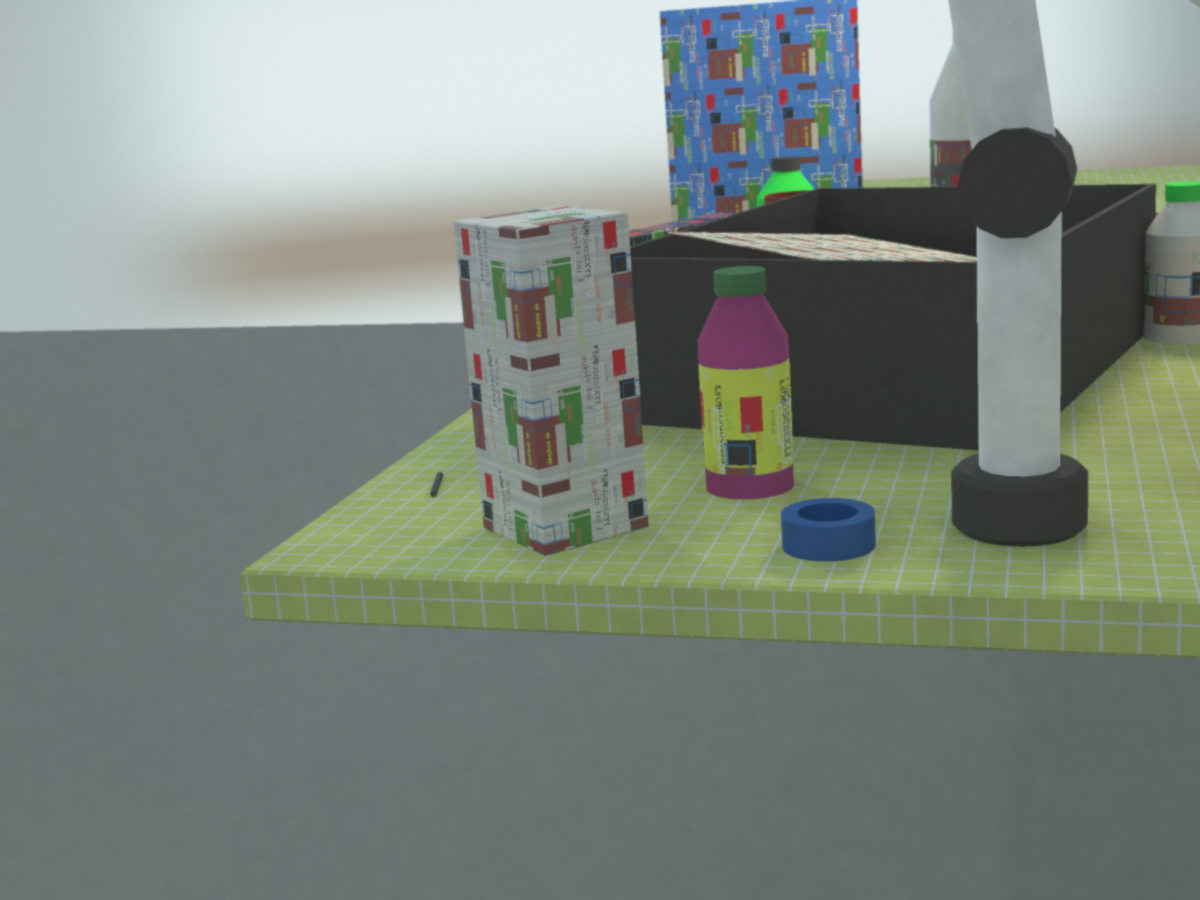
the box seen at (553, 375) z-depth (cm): 82
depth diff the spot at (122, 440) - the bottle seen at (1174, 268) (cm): 344
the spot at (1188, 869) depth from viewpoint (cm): 196
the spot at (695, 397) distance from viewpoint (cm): 107
